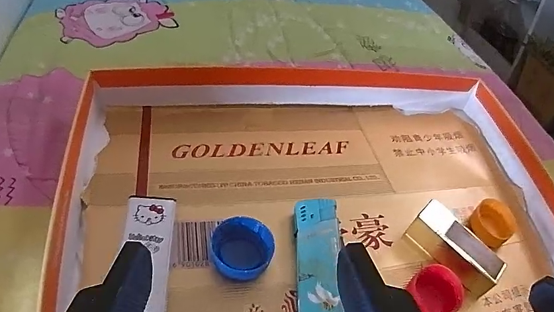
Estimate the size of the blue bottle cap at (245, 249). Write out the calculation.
Physical size ≈ 3.1 cm
Endpoints: (211, 234), (270, 261)
Size in pixels = √((270 − 211)² + (261 − 234)²) = 65 px
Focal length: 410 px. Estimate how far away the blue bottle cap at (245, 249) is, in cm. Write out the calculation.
Depth = focal length × physical size / size in pixels = 410 × 3.1 / 65 = 19.6 cm
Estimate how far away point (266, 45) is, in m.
0.354
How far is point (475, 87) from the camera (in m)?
0.298
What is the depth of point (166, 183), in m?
0.229
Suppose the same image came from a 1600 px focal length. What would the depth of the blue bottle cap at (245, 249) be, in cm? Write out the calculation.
Depth = focal length × physical size / size in pixels = 1600 × 3.1 / 65 = 76.3 cm
